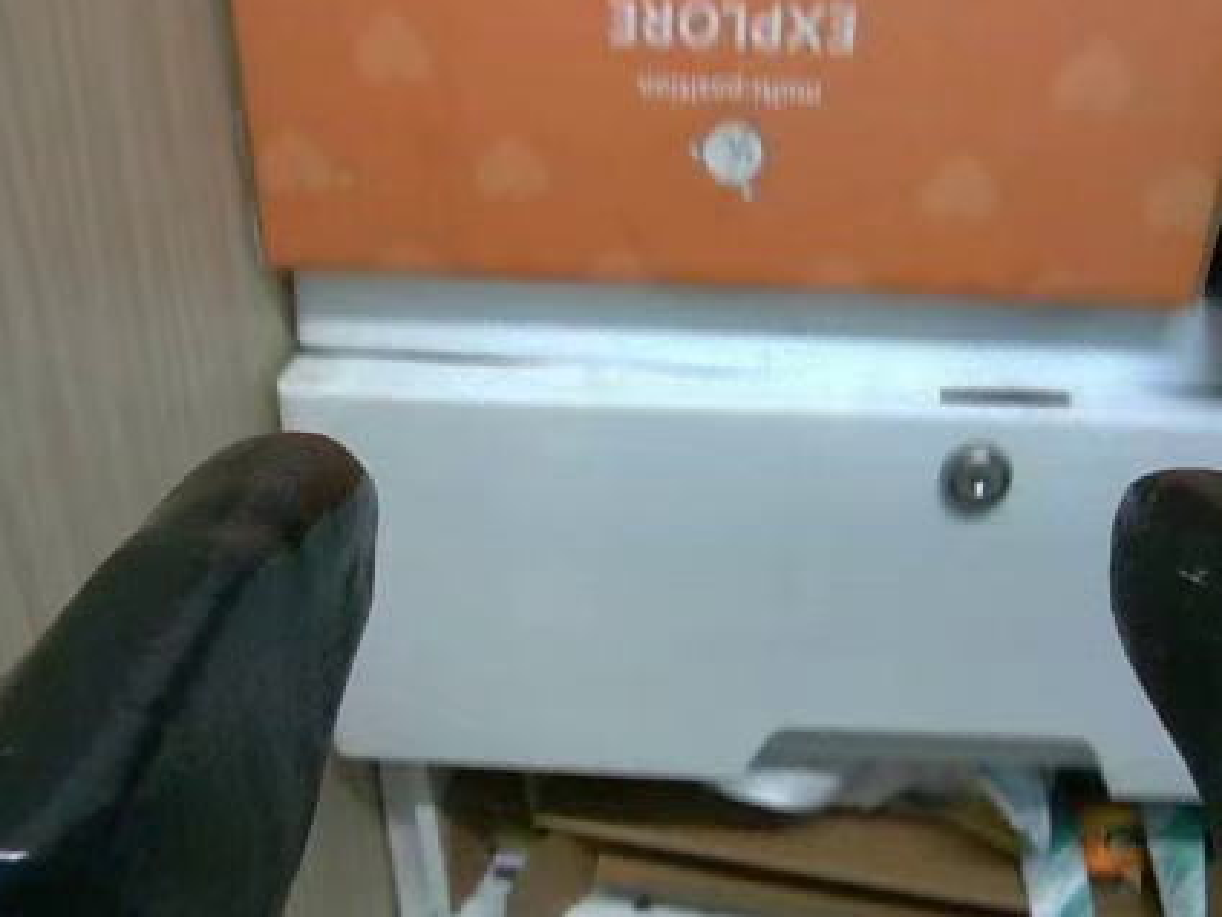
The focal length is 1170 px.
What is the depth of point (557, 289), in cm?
36.1
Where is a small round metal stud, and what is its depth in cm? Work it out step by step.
Position in the image: (978, 480)
Endpoints: (938, 480), (1010, 480)
Size in the image = 1010 − 938 = 72 px
Actual size ≈ 2.2 cm
Depth = focal length × actual size / size in the image = 1170 × 2.2 / 72 = 35.8 cm
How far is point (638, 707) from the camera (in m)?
0.40
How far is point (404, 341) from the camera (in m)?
0.38
